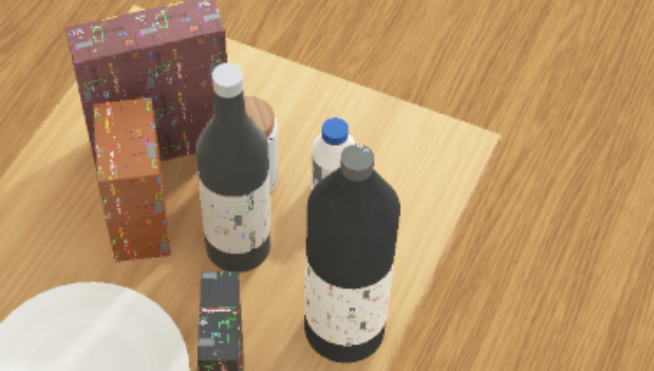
does the box @ (153, 67) sit further than 3.1 feet away from the lens
True or false?
True.
does the bottle @ (233, 179) sit further than 7.5 feet away from the lens
True or false?
False.
does the spot at (366, 182) sit further than 9 feet away from the lens
True or false?
False.
does the spot at (333, 221) sit further than 8.1 feet away from the lens
True or false?
False.
does the spot at (245, 146) sit further than 10 feet away from the lens
True or false?
False.
